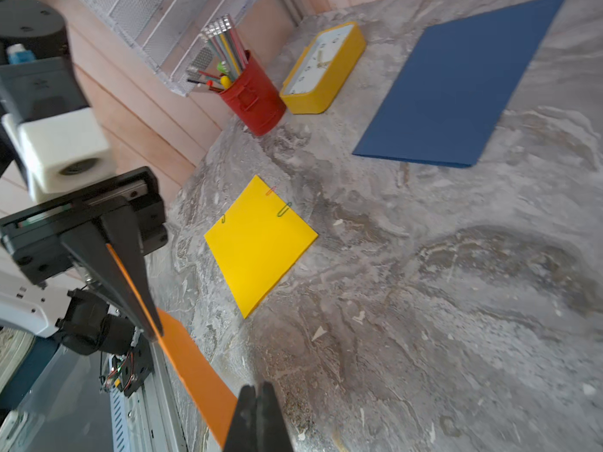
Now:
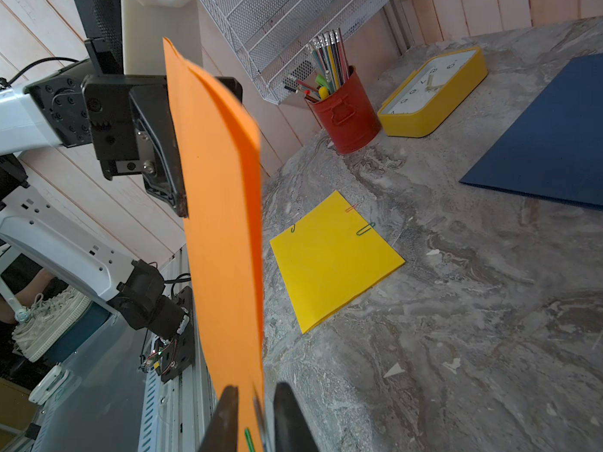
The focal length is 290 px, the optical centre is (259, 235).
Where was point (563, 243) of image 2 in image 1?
[426, 199]
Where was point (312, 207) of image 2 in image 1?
[237, 195]
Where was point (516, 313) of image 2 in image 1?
[398, 263]
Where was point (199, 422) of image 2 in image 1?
[167, 424]
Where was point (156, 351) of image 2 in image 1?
[115, 368]
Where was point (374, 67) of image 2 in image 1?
[274, 42]
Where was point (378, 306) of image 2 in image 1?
[301, 280]
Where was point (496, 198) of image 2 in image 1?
[380, 166]
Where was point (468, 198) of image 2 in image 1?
[360, 167]
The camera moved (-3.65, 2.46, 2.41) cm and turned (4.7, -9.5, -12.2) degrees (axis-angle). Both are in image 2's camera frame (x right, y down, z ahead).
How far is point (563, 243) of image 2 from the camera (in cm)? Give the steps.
Same point in image 1: (426, 199)
Lens distortion: small
Without the rotation = (426, 199) rotated by (-4.7, 9.5, 12.2) degrees = (499, 266)
Parallax in x = 499 − 563 = -64 px
Pixels from centre = 499 − 259 = 240 px
Depth = (focal length × move right − pixels from centre × move ahead) ÷ parallax = (290 × (-3.65) − 240 × 2.41) ÷ (-64) = (-1058.5 − 578.4) ÷ (-64) = -1636.9 ÷ (-64) = 25.6 cm
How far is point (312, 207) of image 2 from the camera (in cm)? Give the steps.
Same point in image 1: (237, 195)
Lens distortion: small
Without the rotation = (237, 195) rotated by (-4.7, 9.5, 12.2) degrees = (291, 220)
Parallax in x = 291 − 312 = -21 px
Pixels from centre = 291 − 259 = 32 px
Depth = (focal length × move right − pixels from centre × move ahead) ÷ parallax = (290 × (-3.65) − 32 × 2.41) ÷ (-21) = (-1058.5 − 77.12) ÷ (-21) = -1135.62 ÷ (-21) = 54.1 cm
